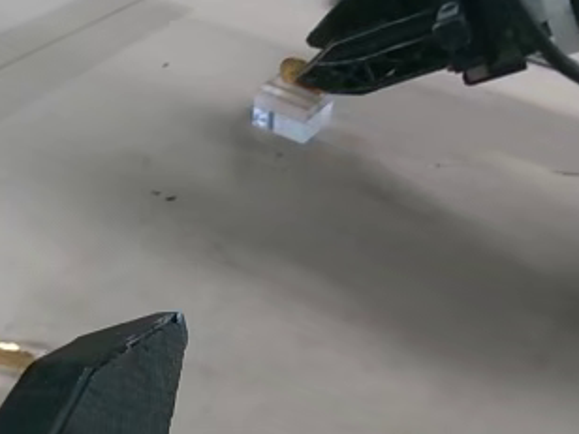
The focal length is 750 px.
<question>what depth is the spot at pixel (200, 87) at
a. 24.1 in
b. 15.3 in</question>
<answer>b</answer>
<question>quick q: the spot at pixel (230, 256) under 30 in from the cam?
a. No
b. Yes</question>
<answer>b</answer>
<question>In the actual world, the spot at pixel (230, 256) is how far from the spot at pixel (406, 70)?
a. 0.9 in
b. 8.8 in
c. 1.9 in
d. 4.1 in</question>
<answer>d</answer>
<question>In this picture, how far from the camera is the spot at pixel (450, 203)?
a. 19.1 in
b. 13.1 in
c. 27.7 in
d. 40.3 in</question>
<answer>b</answer>
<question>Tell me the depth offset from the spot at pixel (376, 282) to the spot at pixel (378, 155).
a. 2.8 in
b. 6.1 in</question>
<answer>a</answer>
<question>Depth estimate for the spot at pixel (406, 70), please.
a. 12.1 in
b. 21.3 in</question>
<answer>a</answer>
